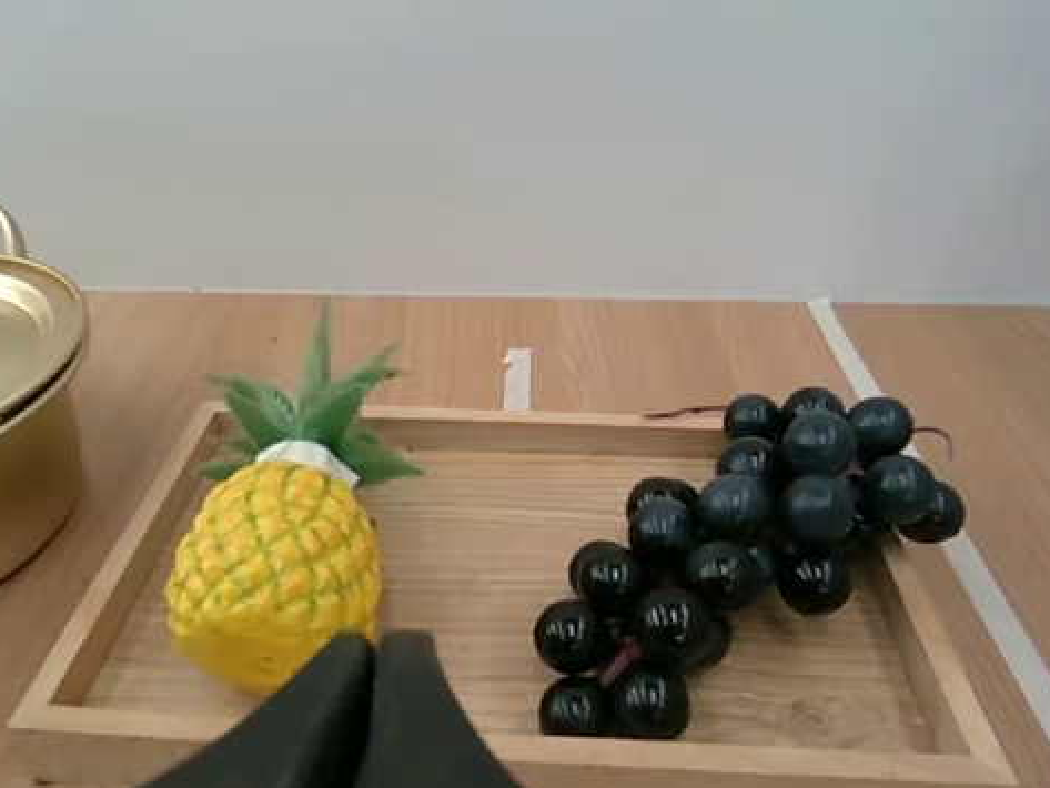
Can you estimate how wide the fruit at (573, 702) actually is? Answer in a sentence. Width-wise, the fruit at (573, 702) comes in at 18 millimetres.
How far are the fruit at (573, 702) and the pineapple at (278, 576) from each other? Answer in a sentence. A string stretched from the fruit at (573, 702) to the pineapple at (278, 576) would measure 86 millimetres.
